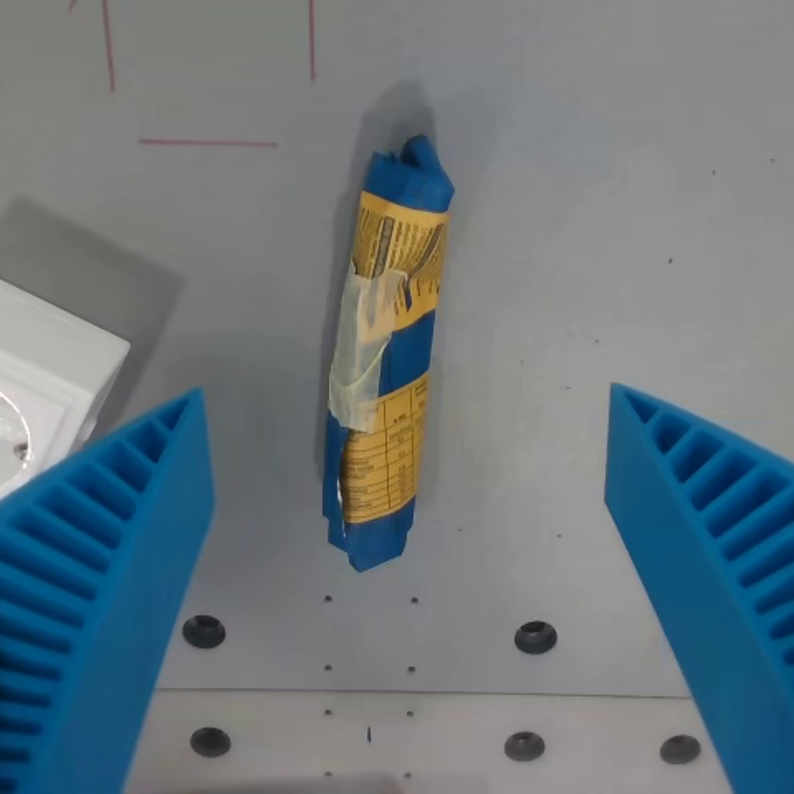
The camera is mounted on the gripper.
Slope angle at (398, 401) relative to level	45 deg
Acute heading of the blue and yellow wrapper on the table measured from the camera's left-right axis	85 deg
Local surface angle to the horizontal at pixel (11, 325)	86 deg
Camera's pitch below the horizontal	65 deg
